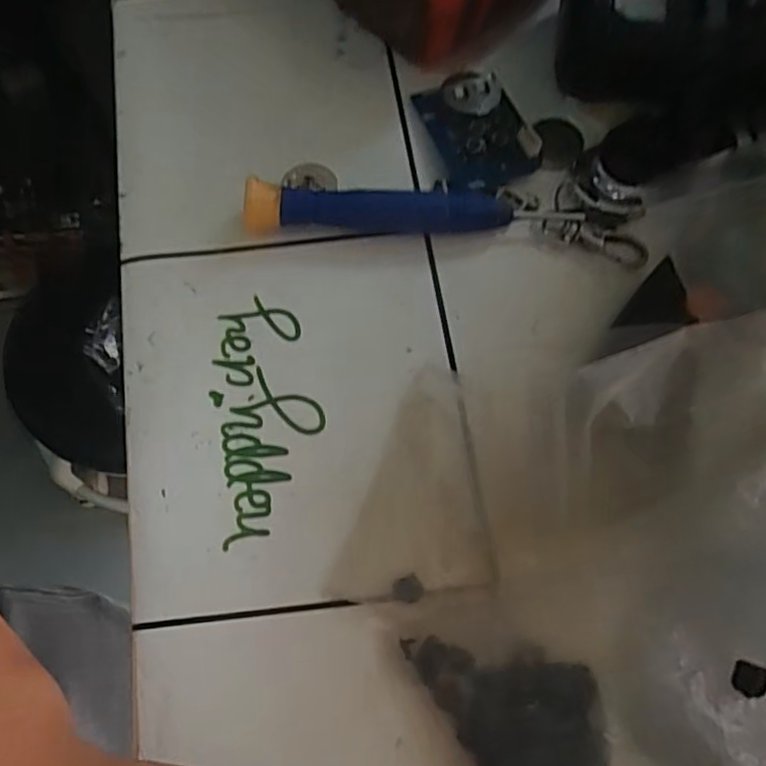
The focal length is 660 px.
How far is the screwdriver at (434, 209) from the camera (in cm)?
21.3
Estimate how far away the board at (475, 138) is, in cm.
22.4
